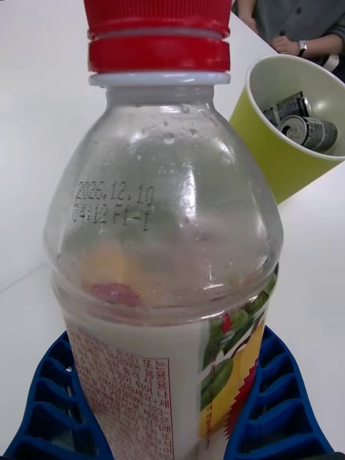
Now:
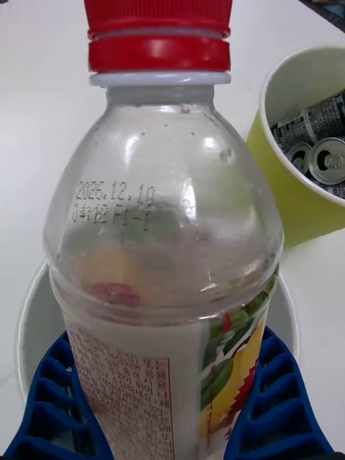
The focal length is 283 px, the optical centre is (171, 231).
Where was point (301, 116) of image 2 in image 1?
[271, 107]
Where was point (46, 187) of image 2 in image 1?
[57, 141]
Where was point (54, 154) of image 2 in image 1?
[67, 117]
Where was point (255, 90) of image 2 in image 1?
[235, 101]
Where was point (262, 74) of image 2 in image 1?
[241, 91]
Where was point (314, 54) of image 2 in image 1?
[283, 60]
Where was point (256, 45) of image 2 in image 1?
[237, 70]
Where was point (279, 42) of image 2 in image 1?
hidden
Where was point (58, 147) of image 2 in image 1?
[70, 113]
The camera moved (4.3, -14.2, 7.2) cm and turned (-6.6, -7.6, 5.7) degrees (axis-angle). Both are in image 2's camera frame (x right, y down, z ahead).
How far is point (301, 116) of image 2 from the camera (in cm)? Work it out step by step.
Same point in image 1: (271, 107)
Lens distortion: small
Without the rotation = (271, 107) rotated by (6.6, 7.6, -5.7) degrees = (307, 44)
Shift in y = 44 - 116 = -72 px
Pixels from centre = 44 - 231 = -187 px
Depth = (focal length * move down - pixels from centre * move ahead) / shift = (283 * (-14.2) - (-187) * 7.2) / (-72) = (-4018.6 - (-1346.4)) / (-72) = -2672.2 / (-72) = 37.1 cm
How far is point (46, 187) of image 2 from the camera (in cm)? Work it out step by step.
Same point in image 1: (57, 141)
Lens distortion: small
Without the rotation = (57, 141) rotated by (6.6, 7.6, -5.7) degrees = (85, 119)
Shift in y = 119 - 187 = -68 px
Pixels from centre = 119 - 231 = -112 px
Depth = (focal length * move down - pixels from centre * move ahead) / shift = (283 * (-14.2) - (-112) * 7.2) / (-68) = (-4018.6 - (-806.4)) / (-68) = -3212.2 / (-68) = 47.2 cm
